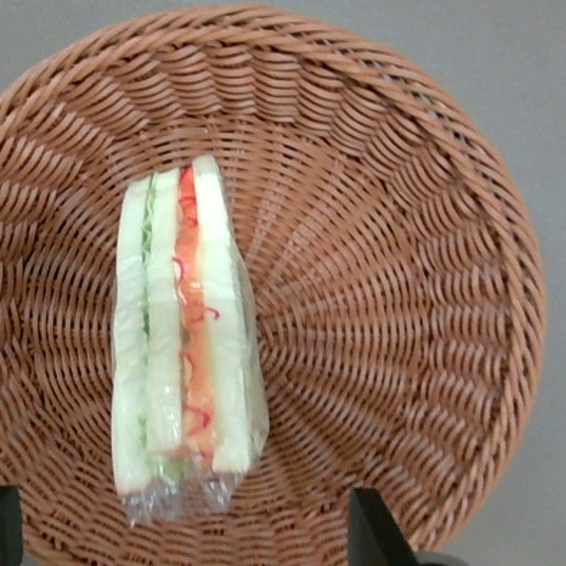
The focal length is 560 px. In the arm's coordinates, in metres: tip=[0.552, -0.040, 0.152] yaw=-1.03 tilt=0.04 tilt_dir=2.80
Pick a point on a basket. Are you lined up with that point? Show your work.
Basket: at (387, 238)
Spot straight below the gripper: (196, 457)
Error right in the image ~ 0.090 m
Error up in the image ~ 0.068 m
Image right, in the arm's axes = (cos(yaw), sin(yaw)) = (cos(-1.03), sin(-1.03)) = (0.515, -0.857)
Image up, in the arm's axes = (-sin(yaw), cos(yaw)) = (0.857, 0.515)
Move = error right * image right + error up * image up = 0.090 * (0.515, -0.857) + 0.068 * (0.857, 0.515) = (0.105, -0.042) m
New position = tip + move = (0.552, -0.040) + (0.105, -0.042) = (0.657, -0.082) m
Distance to move = sqrt(0.105**2 + (-0.042)**2) = 0.113 m
Lined up (within 0.02 m)? 0.113 >= 0.02, so no
